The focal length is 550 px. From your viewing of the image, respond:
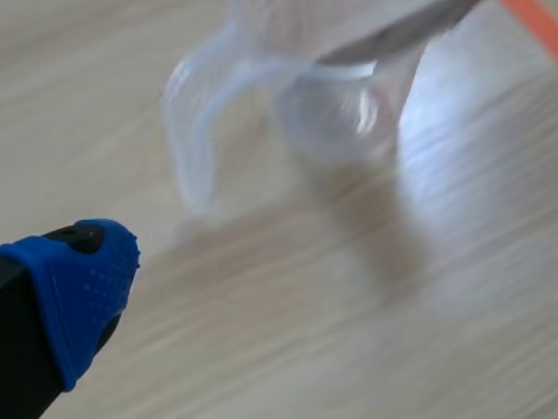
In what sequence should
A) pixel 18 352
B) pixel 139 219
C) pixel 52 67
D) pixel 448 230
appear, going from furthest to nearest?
pixel 52 67
pixel 139 219
pixel 448 230
pixel 18 352

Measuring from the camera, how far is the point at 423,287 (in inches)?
10.21

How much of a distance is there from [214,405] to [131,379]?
41 mm

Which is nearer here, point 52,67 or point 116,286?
point 116,286

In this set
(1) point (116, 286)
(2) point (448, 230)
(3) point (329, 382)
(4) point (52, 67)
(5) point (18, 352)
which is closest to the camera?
(5) point (18, 352)

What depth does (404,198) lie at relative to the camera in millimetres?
281

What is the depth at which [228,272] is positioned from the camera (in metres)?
0.273

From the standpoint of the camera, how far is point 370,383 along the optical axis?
0.242 metres

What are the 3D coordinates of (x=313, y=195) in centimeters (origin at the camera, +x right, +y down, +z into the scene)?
(1.8, -0.7, 28.8)

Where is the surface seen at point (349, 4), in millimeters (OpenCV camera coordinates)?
(36, -105, 279)

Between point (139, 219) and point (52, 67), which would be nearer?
point (139, 219)

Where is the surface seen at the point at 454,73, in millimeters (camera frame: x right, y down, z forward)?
(102, -79, 314)

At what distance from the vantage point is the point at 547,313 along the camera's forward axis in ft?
0.811

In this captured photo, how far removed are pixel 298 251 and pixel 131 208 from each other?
0.093m

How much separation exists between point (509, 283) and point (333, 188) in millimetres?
100

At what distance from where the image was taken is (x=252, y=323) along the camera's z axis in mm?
260

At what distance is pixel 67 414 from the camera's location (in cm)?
25.0

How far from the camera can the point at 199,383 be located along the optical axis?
0.250 meters

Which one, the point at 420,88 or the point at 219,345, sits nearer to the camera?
the point at 219,345

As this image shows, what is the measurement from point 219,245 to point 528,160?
0.553ft

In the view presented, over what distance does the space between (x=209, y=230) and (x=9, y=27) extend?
20.7 cm

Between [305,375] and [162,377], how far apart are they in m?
0.066

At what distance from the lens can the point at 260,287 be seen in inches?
10.55
